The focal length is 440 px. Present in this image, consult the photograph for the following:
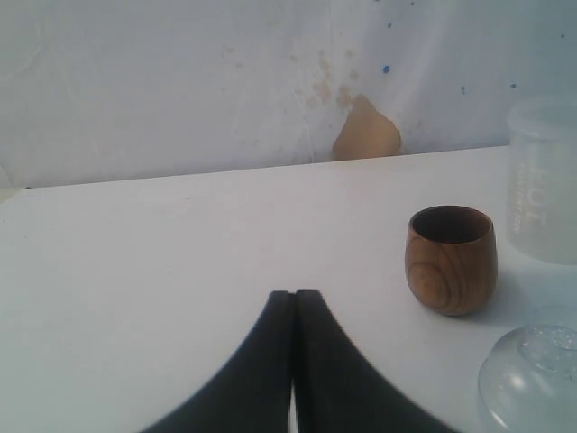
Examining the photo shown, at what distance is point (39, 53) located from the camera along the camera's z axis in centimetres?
68.9

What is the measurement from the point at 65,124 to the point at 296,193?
0.410 meters

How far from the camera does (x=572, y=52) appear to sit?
2.054 feet

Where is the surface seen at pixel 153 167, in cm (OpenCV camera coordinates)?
(-22.8, -5.0, 76.1)

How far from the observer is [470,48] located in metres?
0.636

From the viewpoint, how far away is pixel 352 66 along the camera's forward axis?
2.165 feet

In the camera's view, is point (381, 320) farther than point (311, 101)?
No

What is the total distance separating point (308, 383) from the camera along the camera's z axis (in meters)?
0.080

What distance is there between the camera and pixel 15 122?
0.744m

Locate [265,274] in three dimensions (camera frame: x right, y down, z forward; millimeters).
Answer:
(-22, 80, 457)

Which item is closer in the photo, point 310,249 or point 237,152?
point 310,249

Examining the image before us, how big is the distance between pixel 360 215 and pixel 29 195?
0.562 m

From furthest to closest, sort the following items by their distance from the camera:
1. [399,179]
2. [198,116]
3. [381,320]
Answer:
[198,116] → [399,179] → [381,320]

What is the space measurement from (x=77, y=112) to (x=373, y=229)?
1.705ft

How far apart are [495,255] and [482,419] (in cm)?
12.7

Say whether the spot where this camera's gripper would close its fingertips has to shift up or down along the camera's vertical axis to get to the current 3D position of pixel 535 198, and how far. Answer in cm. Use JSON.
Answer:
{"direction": "up", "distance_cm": 3.0}

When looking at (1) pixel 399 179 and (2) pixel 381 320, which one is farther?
(1) pixel 399 179

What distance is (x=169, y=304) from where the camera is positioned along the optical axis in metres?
0.434

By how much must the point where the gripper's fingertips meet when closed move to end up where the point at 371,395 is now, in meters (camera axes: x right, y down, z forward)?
(0.012, -0.001, -0.050)

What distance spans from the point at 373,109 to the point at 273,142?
0.547ft

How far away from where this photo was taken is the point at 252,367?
0.257ft

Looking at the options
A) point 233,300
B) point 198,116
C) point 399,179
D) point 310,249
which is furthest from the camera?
point 198,116

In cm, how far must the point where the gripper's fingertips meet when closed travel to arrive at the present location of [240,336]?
27.9

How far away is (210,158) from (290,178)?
153mm

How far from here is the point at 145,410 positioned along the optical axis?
1.068ft

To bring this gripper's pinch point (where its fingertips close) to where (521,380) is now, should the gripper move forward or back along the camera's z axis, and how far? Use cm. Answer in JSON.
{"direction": "forward", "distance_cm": 18.3}

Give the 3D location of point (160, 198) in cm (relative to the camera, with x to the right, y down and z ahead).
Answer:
(-19.0, 0.3, 66.8)
